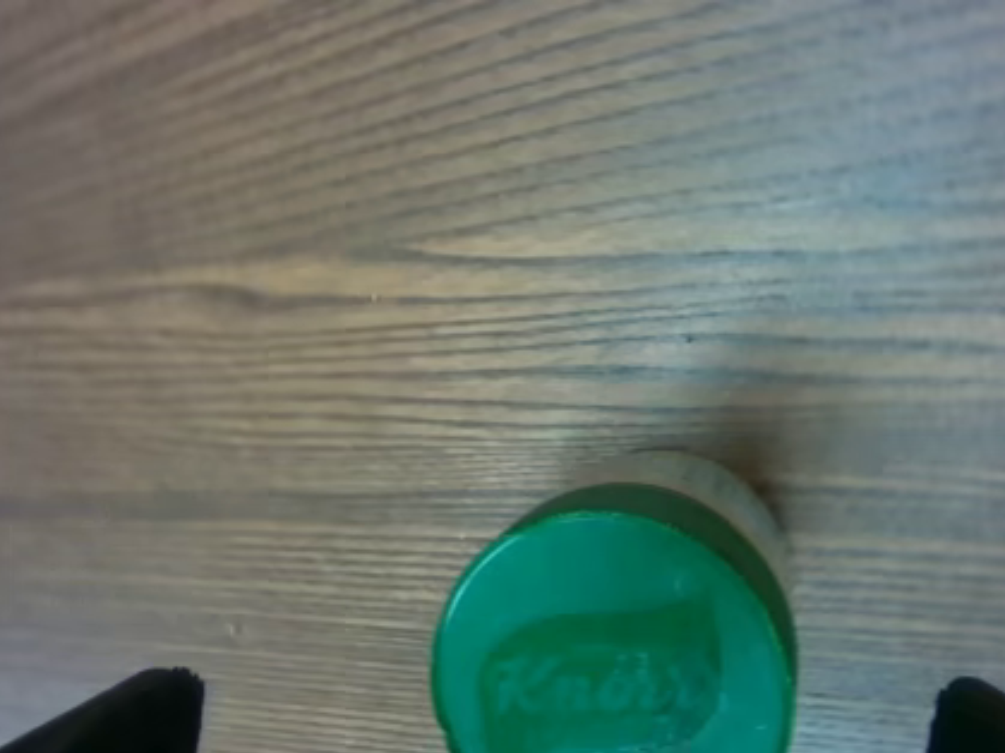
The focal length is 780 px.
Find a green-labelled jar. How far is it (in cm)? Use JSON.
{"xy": [615, 631], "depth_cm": 13.0}
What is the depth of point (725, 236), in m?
0.206
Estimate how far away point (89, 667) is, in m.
0.275
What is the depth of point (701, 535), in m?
0.130
